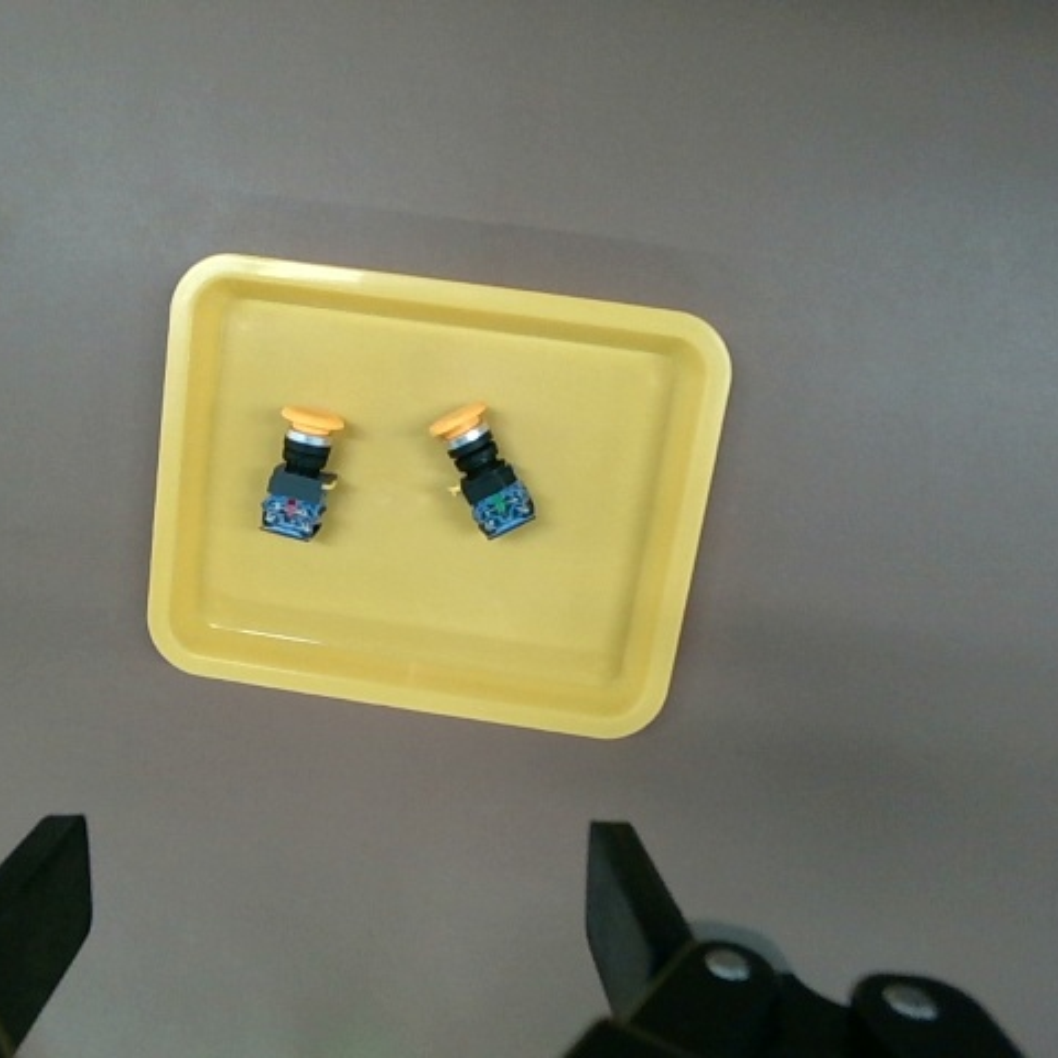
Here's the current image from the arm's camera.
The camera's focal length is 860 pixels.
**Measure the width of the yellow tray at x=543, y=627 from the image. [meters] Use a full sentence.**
Side to side, the width of the yellow tray at x=543, y=627 is about 0.333 m.

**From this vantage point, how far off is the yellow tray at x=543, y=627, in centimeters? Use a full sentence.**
The yellow tray at x=543, y=627 sits 55.9 cm from the camera.

